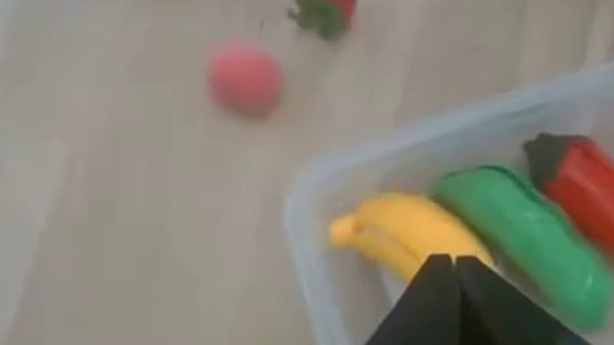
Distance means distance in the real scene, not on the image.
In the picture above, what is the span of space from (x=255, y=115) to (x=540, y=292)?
0.499ft

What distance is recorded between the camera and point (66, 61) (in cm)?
28.3

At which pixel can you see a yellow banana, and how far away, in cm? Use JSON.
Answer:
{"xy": [392, 231], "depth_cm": 22.2}

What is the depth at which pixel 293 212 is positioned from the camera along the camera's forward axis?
260 millimetres

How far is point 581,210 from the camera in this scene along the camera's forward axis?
0.735ft

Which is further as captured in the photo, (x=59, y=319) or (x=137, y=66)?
(x=137, y=66)

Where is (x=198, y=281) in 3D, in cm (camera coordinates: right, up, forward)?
(-4.7, -4.9, 25.7)

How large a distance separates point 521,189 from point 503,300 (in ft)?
0.517

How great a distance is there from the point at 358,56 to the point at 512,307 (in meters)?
0.210

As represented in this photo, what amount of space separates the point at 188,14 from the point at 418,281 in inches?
8.97

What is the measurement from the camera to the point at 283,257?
0.840 feet

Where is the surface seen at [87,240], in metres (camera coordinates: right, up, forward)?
(-0.096, -0.031, 0.265)

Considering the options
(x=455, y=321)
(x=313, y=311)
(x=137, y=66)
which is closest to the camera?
(x=455, y=321)

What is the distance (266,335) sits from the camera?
249 millimetres

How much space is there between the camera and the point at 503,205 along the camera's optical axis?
8.75 inches

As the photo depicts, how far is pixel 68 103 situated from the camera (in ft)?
0.915

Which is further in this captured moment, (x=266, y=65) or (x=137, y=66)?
(x=137, y=66)

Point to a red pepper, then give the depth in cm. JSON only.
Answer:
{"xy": [599, 203], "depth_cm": 22.2}

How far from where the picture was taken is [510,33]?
27.0cm
